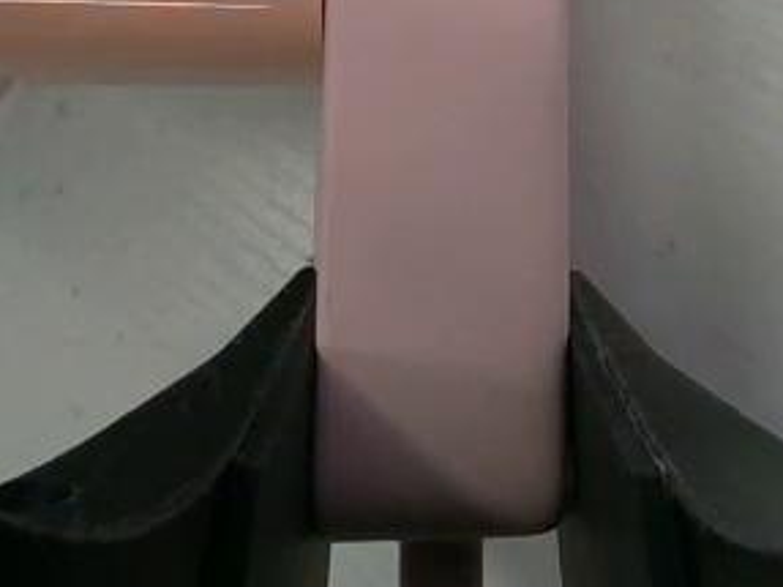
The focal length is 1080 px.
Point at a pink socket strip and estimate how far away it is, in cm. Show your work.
Position in the image: (443, 176)
Opposite edges: (328, 16), (566, 16)
Size in pixels = 566 - 328 = 238 px
Actual size ~ 2.6 cm
Depth = focal length * actual size / size in pixels = 1080 * 2.6 / 238 = 11.8 cm
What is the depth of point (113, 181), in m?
0.207
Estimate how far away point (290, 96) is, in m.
0.195
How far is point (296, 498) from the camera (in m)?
0.109
